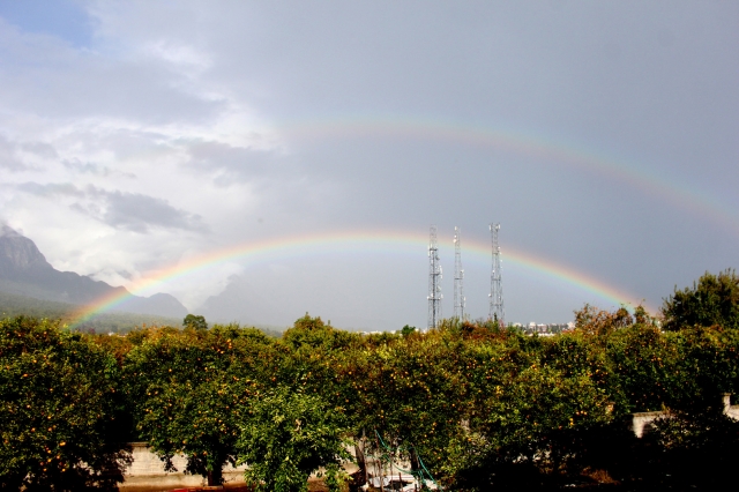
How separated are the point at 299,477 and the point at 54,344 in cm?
1055

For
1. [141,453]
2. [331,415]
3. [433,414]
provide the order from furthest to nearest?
[141,453] > [433,414] > [331,415]

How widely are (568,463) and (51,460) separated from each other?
48.5 ft

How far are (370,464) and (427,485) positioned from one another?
4.25 meters

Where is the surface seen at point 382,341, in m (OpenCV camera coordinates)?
(0.97, 6.95, 39.31)

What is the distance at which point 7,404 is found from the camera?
15.2 metres

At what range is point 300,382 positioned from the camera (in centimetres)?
1809

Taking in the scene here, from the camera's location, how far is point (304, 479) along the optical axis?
12.1m

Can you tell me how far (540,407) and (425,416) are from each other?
10.9 feet

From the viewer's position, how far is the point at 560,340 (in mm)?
22203

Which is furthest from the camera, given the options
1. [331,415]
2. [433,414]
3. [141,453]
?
[141,453]

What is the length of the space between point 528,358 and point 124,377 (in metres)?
14.0

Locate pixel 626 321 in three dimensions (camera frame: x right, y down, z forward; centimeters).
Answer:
(2308, 680, 4844)

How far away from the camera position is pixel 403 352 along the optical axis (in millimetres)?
16781

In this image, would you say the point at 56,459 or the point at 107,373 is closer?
the point at 56,459

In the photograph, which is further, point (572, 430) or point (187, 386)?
point (187, 386)

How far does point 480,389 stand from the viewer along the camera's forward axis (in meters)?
16.6

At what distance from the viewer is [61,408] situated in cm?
1592

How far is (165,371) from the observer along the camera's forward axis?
60.9 ft

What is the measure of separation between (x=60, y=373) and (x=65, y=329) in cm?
289

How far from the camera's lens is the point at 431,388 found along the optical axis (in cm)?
1619

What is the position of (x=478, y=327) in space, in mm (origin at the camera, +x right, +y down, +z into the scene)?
(9760, 7281, 48219)
